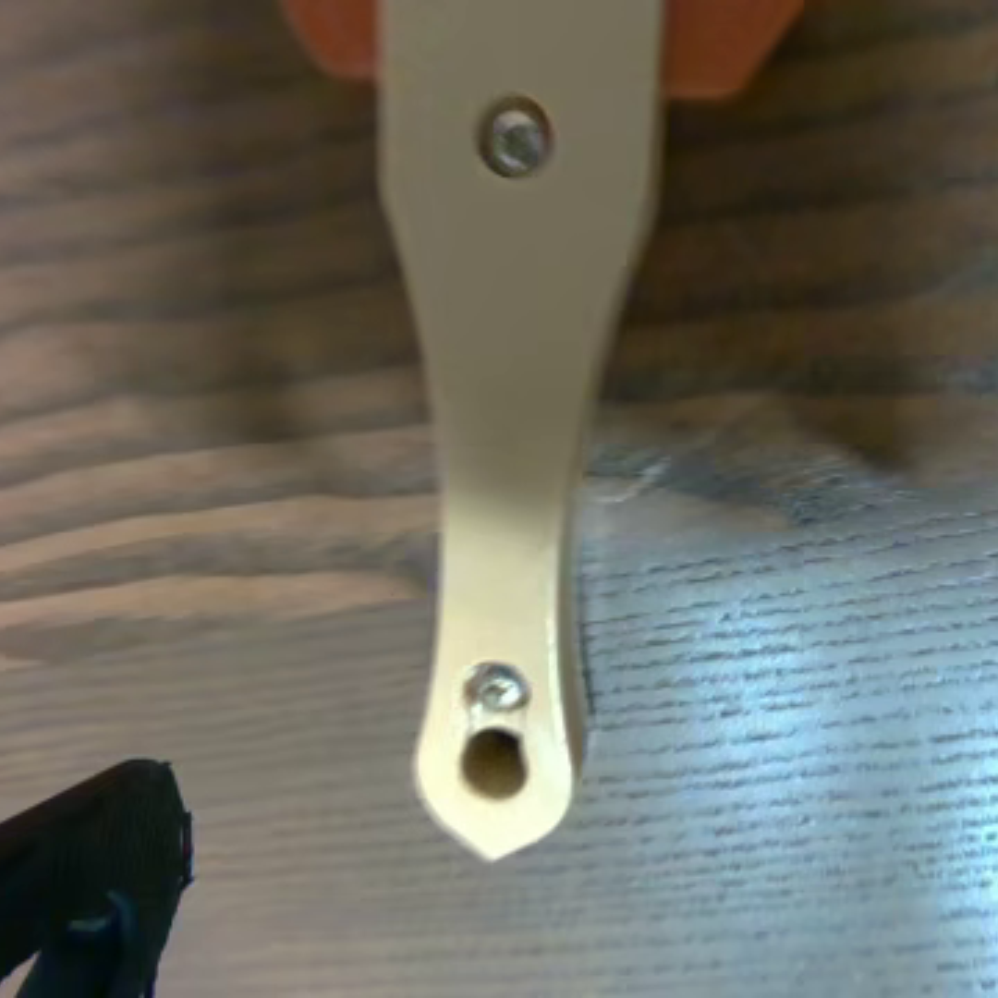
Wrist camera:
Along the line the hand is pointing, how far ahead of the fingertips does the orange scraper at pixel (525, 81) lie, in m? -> 0.048 m.
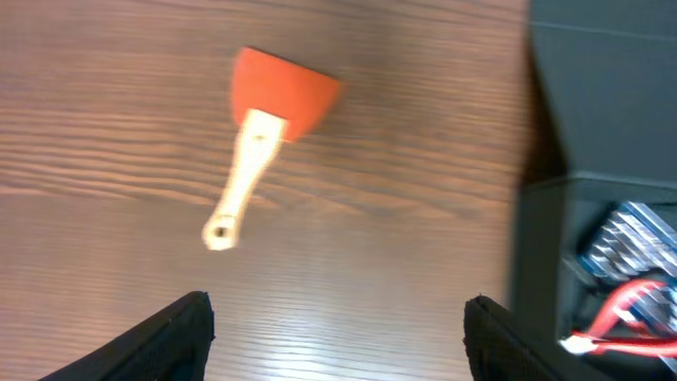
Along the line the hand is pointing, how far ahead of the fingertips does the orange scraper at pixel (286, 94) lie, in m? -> 0.255 m.
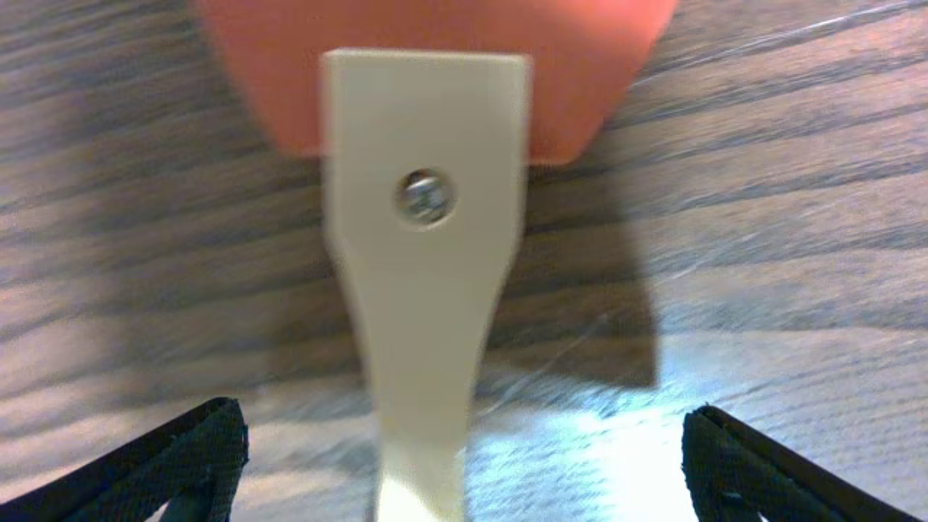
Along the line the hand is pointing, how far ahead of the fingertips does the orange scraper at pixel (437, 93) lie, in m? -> 0.014 m.
